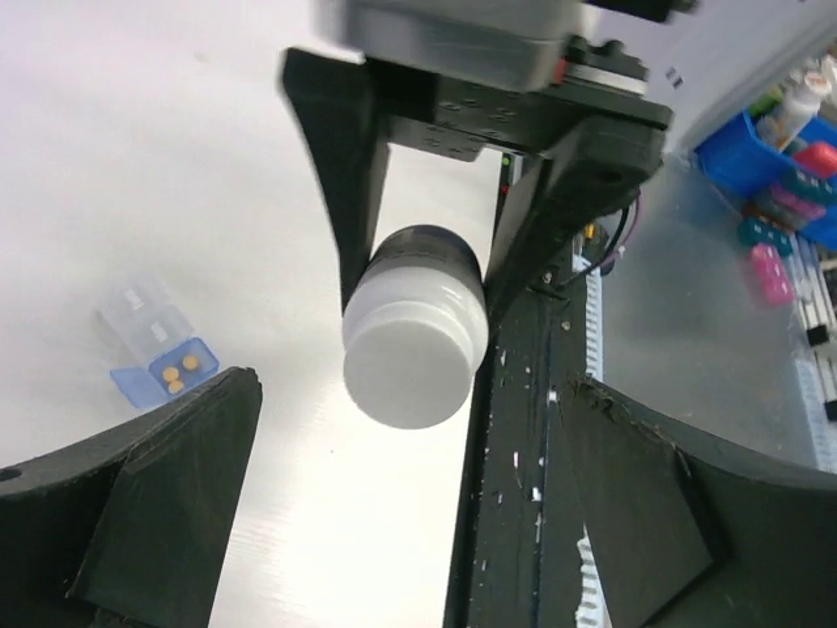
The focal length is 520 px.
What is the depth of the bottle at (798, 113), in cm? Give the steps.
Physical span ≈ 4.6 cm
Edges: (784, 99), (807, 122)
Span in pixels = √((807 − 784)² + (122 − 99)²) = 33 px
Depth = focal length × physical span ÷ span in pixels = 520 × 4.6 ÷ 33 = 72.5 cm
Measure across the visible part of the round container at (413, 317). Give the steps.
Physical span ≈ 4.8 cm
Edges: (343, 327), (487, 327)
Span in pixels = 487 − 343 = 144 px
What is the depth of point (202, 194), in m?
0.422
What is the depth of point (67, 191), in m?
0.376
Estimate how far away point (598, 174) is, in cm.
13.6
